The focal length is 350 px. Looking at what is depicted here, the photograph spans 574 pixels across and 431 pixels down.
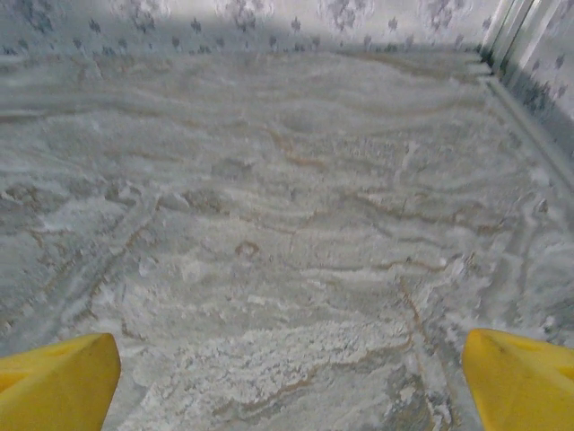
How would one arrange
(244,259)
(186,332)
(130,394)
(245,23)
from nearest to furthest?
(130,394) < (186,332) < (244,259) < (245,23)

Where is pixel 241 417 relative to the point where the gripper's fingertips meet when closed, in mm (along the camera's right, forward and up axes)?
(-23, 71, -60)

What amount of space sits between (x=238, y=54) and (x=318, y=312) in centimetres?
31.4

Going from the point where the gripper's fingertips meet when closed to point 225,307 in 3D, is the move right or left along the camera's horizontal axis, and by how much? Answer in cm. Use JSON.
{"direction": "left", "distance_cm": 3.7}

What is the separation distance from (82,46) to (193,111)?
0.690 feet

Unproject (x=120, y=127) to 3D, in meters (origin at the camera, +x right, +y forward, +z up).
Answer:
(-0.147, 0.305, 0.078)

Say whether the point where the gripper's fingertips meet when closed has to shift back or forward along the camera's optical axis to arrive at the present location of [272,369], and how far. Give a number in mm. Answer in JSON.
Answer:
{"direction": "forward", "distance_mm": 85}

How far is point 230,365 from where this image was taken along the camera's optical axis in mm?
179

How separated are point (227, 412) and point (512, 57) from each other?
1.606 ft

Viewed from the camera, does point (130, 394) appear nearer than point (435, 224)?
Yes

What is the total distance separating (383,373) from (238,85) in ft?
0.947

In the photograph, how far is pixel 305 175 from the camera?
269 mm

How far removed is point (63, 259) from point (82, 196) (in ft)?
0.178

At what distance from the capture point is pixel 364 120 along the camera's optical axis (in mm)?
315

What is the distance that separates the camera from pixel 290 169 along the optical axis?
27.3 cm

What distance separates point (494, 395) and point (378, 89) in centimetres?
31.9

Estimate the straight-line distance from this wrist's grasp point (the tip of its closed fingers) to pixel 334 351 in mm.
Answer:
101

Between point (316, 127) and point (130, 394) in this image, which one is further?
point (316, 127)

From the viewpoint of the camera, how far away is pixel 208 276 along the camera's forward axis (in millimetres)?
212

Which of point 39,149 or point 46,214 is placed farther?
point 39,149

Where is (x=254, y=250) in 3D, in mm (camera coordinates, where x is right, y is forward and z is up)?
(-22, 225, -22)

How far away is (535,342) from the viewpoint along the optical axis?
0.081 m

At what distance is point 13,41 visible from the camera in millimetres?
405

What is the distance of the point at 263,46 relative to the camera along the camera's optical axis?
1.394 feet

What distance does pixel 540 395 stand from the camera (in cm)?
6.7

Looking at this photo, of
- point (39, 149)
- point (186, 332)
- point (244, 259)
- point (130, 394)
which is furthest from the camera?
point (39, 149)

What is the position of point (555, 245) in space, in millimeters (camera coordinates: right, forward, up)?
(178, 230, -20)
